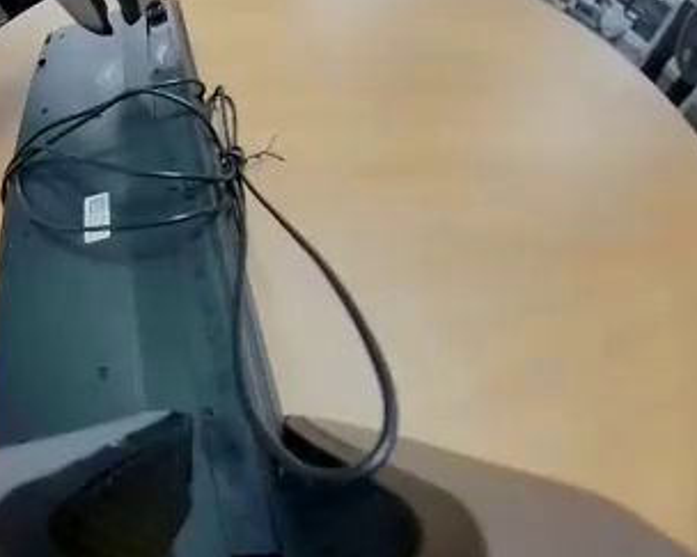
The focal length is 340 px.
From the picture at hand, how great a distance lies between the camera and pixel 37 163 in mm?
136

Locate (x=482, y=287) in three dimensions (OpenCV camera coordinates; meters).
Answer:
(0.078, 0.006, 0.207)

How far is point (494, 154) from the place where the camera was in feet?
0.852

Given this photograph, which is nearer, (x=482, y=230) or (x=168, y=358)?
(x=168, y=358)

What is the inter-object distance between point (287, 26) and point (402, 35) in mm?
115

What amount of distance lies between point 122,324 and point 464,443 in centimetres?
16.9

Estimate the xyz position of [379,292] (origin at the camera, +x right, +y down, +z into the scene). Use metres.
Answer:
(0.016, 0.007, 0.188)

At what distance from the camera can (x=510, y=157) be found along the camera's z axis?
0.866ft

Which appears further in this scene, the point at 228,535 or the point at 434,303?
the point at 434,303

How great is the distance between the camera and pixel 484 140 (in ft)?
0.865

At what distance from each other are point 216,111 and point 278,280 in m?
0.133

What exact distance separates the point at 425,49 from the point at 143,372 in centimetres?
35.7

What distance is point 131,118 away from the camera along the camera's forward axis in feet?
0.499

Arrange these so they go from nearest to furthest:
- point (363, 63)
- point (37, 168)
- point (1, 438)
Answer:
point (1, 438), point (37, 168), point (363, 63)

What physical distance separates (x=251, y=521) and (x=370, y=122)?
24.3 cm

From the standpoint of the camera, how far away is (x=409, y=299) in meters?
0.191

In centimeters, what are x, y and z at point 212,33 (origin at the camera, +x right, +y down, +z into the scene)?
(-10.9, -22.1, 24.8)

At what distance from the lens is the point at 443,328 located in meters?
0.190

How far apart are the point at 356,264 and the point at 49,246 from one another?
0.522 feet

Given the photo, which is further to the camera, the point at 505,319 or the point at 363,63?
the point at 363,63

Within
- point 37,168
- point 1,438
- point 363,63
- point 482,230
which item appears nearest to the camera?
point 1,438

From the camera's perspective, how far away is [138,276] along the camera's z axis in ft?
0.413

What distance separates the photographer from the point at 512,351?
197mm
